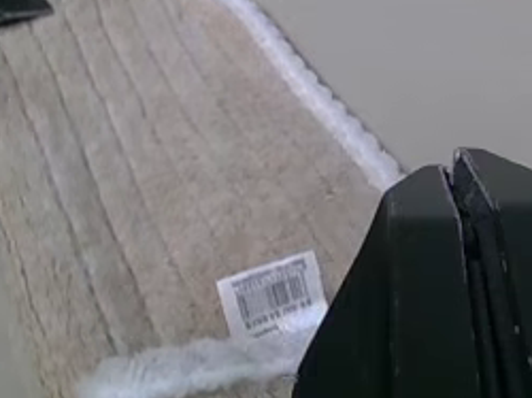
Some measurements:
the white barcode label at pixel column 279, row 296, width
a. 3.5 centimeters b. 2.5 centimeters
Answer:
b
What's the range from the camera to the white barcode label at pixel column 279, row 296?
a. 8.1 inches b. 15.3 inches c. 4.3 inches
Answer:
a
